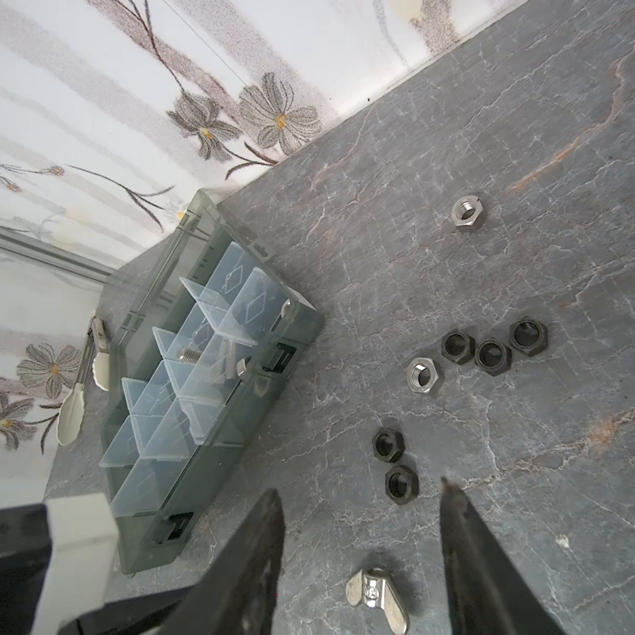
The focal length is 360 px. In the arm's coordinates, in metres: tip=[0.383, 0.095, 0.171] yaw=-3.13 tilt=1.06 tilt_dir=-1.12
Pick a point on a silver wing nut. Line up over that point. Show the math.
Silver wing nut: pixel (374, 599)
Spot straight below the gripper: (521, 495)
Offset right in the picture ≈ -0.098 m
Offset up in the picture ≈ -0.056 m
Picture right, in the arm's axes = (cos(yaw), sin(yaw)) = (cos(-3.13), sin(-3.13)) = (-1.000, -0.012)
Picture up, in the arm's axes = (-sin(yaw), cos(yaw)) = (0.012, -1.000)
Move = offset right * picture right + offset up * picture up = -0.098 * (-1.000, -0.012) + (-0.056) * (0.012, -1.000) = (0.097, 0.057) m
Goal = tip + move = (0.383, 0.095) + (0.097, 0.057) = (0.480, 0.152) m
Distance to move = sqrt(0.097^2 + 0.057^2) = 0.113 m
Already lined up (within 0.02 m)? 0.113 >= 0.02, so no
